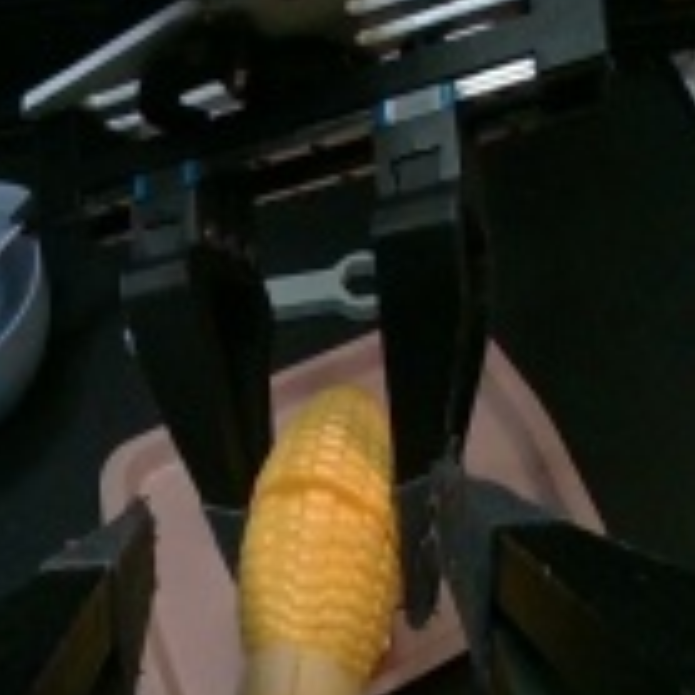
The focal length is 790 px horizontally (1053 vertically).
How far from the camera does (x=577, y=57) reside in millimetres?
149

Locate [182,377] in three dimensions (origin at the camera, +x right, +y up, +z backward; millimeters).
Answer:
(-32, -4, -152)

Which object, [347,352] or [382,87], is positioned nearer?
[382,87]

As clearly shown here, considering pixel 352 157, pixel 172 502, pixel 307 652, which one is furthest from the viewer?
pixel 172 502

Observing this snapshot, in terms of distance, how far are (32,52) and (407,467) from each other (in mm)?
629

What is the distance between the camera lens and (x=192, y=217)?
0.152 meters

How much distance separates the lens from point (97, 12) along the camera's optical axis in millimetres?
681

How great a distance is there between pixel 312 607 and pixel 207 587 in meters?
0.277

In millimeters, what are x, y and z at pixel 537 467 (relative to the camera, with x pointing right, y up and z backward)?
(97, -47, -411)

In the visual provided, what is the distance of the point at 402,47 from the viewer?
15.2 cm

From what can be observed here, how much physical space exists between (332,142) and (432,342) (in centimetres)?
4.1

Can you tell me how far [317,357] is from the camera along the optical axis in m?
0.461

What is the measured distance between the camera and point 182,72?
6.09 inches

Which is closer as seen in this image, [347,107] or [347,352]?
[347,107]

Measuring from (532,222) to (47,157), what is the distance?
1.335 feet

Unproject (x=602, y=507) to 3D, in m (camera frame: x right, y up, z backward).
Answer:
(0.129, -0.062, -0.408)

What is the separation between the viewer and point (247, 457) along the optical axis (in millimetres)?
161

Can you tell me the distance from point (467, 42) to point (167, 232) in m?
0.062

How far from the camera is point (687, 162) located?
1.816 ft

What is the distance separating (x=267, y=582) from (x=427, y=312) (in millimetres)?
44

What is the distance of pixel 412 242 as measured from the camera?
136 millimetres

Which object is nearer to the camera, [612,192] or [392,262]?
[392,262]

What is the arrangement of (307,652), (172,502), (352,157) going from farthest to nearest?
1. (172,502)
2. (352,157)
3. (307,652)
